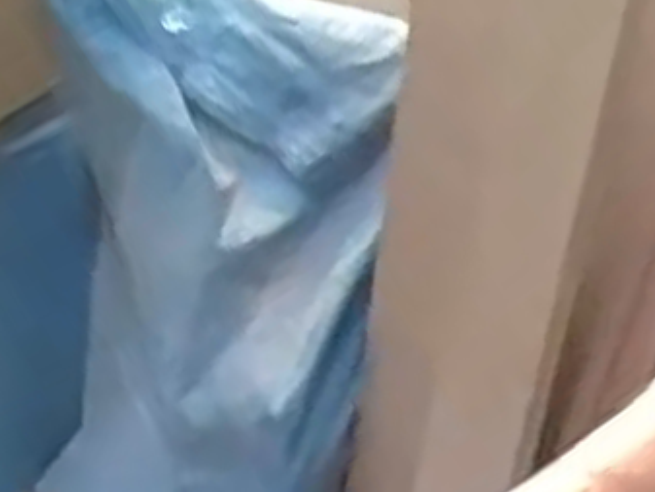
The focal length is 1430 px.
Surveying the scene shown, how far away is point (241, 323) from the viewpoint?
1.28 m

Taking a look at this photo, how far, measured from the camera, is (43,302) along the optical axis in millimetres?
1411

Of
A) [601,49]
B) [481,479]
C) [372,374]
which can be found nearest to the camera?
[601,49]

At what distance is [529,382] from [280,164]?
282 mm

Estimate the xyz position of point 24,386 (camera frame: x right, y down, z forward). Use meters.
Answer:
(-0.322, 0.149, 1.495)

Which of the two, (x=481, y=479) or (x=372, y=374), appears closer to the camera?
(x=481, y=479)

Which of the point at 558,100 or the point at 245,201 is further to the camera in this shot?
the point at 245,201

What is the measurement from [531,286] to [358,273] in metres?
0.20

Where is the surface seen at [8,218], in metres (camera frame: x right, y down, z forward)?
(-0.294, -0.025, 1.303)

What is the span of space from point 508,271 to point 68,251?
0.47m

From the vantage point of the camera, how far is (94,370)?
1.46 metres

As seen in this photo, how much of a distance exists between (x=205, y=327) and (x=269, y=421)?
0.10 metres

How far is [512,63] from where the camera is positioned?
40.27 inches

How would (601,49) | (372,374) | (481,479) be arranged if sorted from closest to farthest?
(601,49) < (481,479) < (372,374)

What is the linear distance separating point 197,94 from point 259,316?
0.671 feet

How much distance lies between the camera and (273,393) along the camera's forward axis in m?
1.27

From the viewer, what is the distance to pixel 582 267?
1122 mm

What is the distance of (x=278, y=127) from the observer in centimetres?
121.7

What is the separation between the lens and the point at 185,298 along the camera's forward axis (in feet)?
4.23

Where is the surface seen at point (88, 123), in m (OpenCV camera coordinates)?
(-0.211, -0.108, 1.251)

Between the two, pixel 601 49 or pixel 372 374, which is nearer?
pixel 601 49

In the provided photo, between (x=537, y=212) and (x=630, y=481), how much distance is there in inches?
29.64

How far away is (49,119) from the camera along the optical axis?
4.117ft
